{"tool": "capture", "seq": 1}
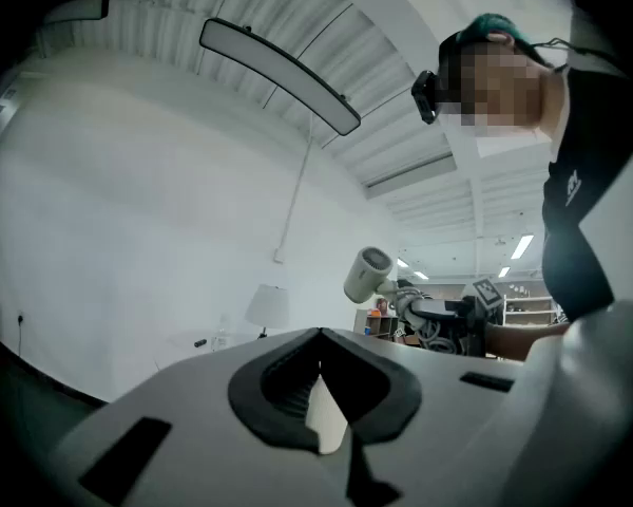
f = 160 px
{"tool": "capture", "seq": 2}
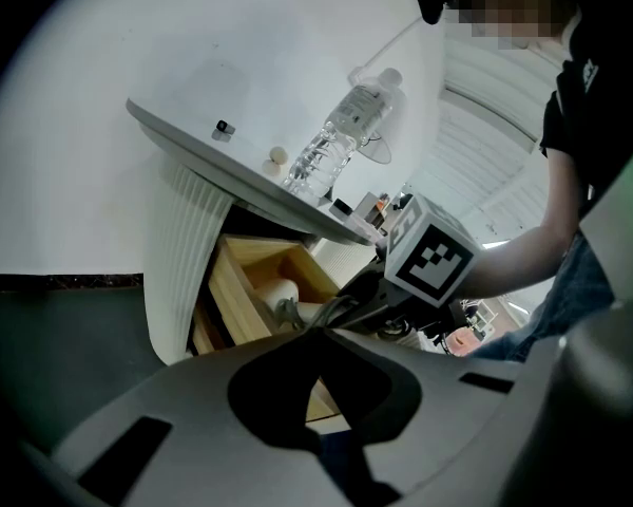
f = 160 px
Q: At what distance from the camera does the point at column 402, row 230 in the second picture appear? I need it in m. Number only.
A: 0.14
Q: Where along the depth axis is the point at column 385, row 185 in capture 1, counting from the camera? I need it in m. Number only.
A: 1.72
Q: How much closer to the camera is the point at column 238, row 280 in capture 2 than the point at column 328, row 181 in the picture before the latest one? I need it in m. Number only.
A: 1.30
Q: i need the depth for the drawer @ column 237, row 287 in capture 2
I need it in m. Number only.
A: 0.18
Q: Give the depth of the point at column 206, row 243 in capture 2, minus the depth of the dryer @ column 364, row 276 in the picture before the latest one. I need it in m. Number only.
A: -0.11
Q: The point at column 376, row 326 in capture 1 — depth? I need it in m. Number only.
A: 1.59
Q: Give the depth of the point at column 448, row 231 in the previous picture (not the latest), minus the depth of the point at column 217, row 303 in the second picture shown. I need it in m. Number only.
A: 2.13
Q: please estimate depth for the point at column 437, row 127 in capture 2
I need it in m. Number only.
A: 1.46
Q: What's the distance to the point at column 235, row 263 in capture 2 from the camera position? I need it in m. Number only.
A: 0.20
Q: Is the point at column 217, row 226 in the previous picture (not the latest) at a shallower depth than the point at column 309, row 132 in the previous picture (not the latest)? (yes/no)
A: yes
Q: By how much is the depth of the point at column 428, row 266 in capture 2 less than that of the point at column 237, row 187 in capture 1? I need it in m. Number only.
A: 0.84
